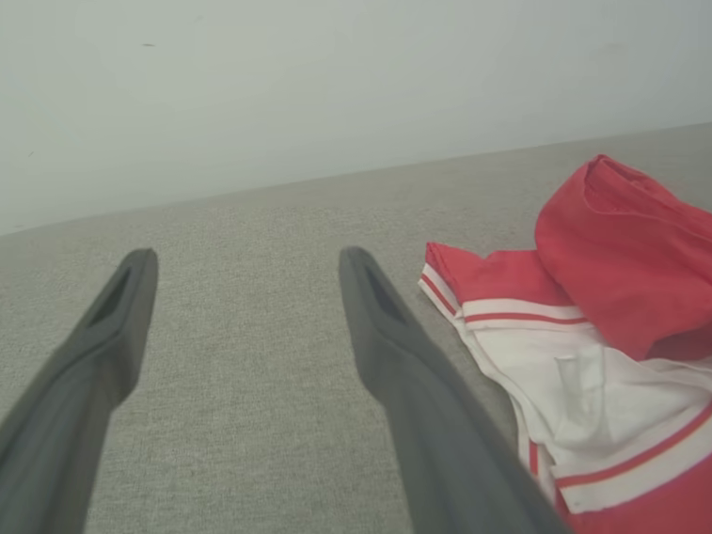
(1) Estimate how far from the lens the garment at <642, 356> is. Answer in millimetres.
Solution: Approximately 238 mm.
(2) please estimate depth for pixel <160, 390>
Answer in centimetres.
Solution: Looks like 25.9 cm.
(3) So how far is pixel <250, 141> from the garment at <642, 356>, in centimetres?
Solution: It's about 54.3 cm.
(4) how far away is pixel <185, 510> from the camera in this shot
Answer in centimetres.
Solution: Estimated at 20.9 cm.
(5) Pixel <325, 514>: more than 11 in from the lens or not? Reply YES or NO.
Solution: NO
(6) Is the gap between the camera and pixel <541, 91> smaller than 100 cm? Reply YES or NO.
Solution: YES
